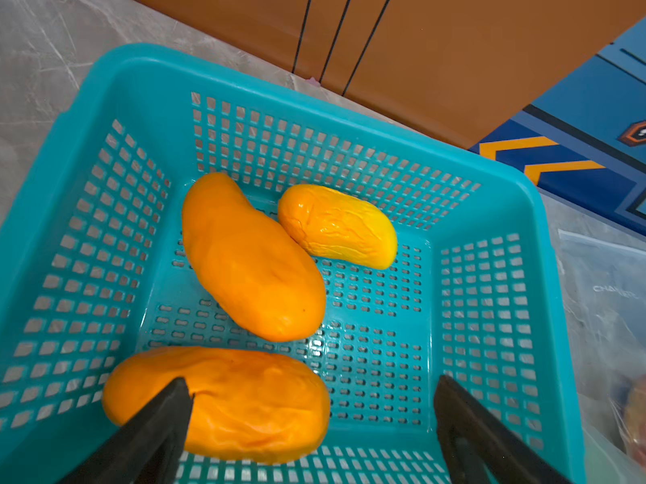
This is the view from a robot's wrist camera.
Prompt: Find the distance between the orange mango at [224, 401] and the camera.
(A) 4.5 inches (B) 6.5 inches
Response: (B)

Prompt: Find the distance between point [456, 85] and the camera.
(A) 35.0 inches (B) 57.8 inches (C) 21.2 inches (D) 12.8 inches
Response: (D)

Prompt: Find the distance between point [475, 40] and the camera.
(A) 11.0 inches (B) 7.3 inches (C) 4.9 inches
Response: (A)

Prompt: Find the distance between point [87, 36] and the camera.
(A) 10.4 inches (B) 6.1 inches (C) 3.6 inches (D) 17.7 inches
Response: (A)

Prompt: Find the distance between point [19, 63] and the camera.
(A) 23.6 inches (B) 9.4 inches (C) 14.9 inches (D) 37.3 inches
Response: (B)

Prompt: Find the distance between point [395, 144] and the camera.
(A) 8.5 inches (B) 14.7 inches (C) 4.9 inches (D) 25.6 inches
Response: (A)

